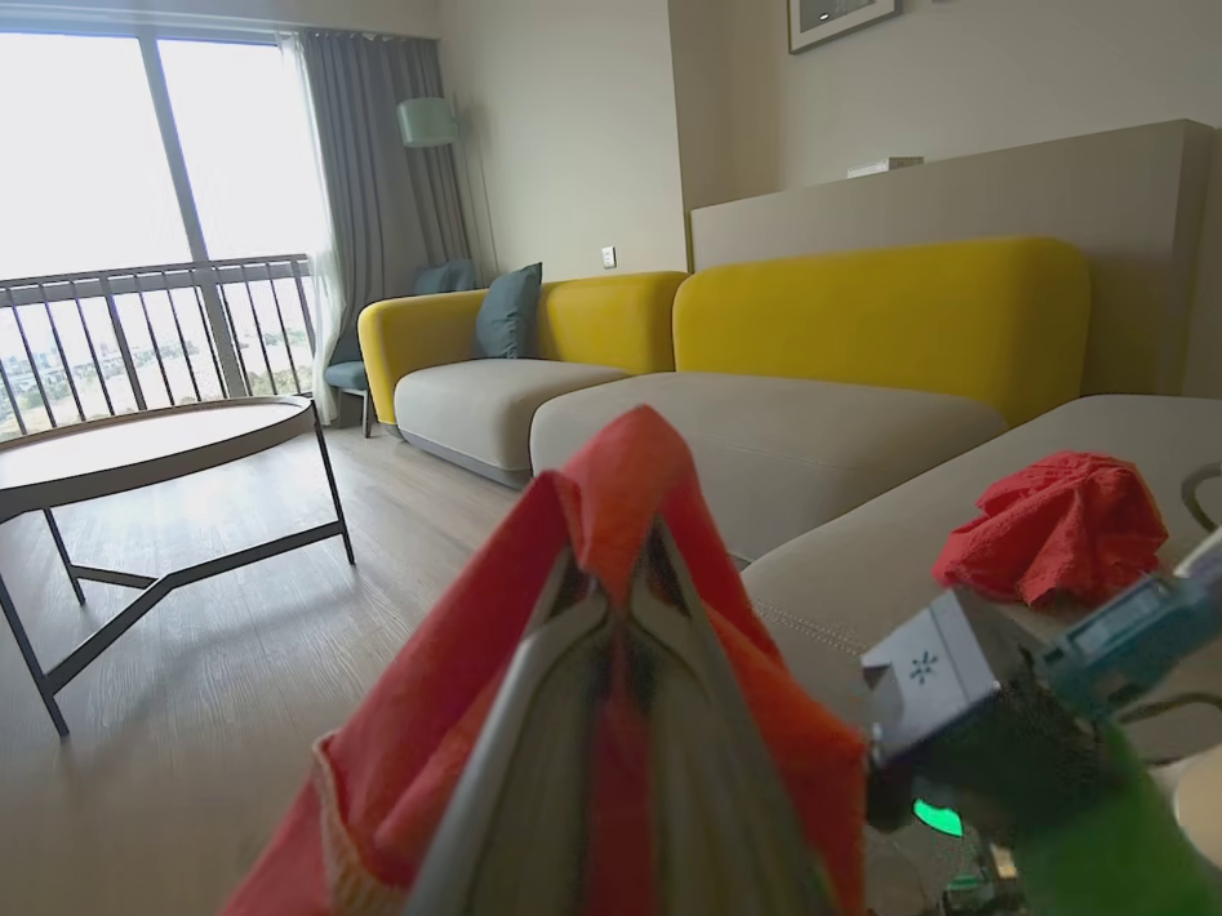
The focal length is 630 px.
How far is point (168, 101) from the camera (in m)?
2.942
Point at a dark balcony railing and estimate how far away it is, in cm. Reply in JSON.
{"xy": [94, 343], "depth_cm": 291.6}
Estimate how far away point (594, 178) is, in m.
2.680
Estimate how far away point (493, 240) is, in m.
3.458
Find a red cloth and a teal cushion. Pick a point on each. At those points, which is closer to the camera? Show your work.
Red cloth: pixel (1063, 537), depth ≈ 49.1 cm
Teal cushion: pixel (507, 318), depth ≈ 264.0 cm
Depths: 49.1 < 264.0
Answer: red cloth
